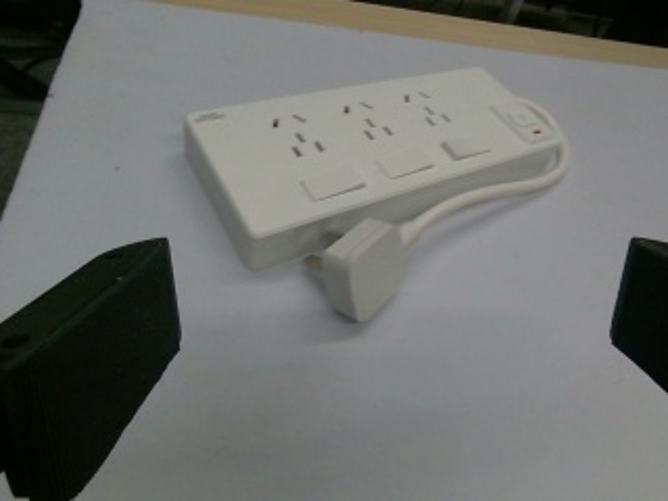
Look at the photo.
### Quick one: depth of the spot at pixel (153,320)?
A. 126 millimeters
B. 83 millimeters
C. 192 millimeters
B.

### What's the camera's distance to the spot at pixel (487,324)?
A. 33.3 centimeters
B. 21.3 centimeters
B.

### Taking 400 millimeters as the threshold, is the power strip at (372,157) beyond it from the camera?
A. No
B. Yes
A.

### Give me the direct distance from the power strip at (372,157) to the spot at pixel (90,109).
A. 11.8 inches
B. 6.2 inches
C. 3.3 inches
B.

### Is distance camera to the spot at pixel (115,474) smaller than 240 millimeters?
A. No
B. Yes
B.

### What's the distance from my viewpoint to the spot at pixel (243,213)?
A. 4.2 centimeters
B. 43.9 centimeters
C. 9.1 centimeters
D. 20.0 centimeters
D.

